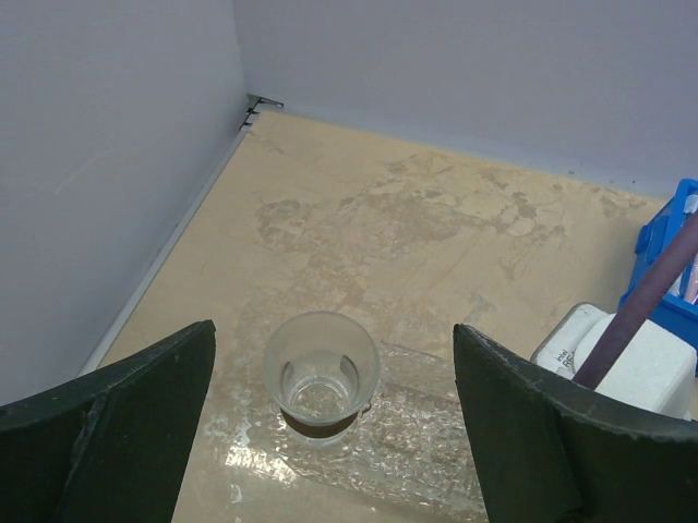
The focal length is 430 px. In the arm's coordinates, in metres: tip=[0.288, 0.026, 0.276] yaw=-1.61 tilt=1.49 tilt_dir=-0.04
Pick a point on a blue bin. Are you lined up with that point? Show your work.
Blue bin: at (674, 313)
Spot straight below the gripper: (323, 481)
Gap right in the image ~ 0.323 m
Gap up in the image ~ 0.132 m
Image right, in the arm's axes = (cos(yaw), sin(yaw)) = (cos(-1.61), sin(-1.61)) = (-0.039, -0.999)
Image up, in the arm's axes = (-sin(yaw), cos(yaw)) = (0.999, -0.039)
Move = gap right * image right + gap up * image up = 0.323 * (-0.039, -0.999) + 0.132 * (0.999, -0.039) = (0.119, -0.328) m
Target = tip + move = (0.288, 0.026) + (0.119, -0.328) = (0.407, -0.302) m
Distance to move = sqrt(0.119**2 + (-0.328)**2) = 0.349 m
Lined up (within 0.02 m)? 0.349 >= 0.02, so no
